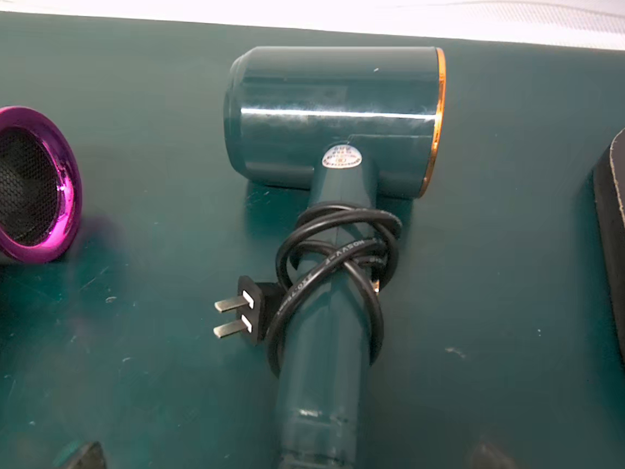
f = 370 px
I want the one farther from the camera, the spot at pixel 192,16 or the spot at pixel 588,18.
The spot at pixel 192,16.
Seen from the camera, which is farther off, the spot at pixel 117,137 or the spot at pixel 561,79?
The spot at pixel 561,79.
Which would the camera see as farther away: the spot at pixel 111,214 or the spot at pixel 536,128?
The spot at pixel 536,128.
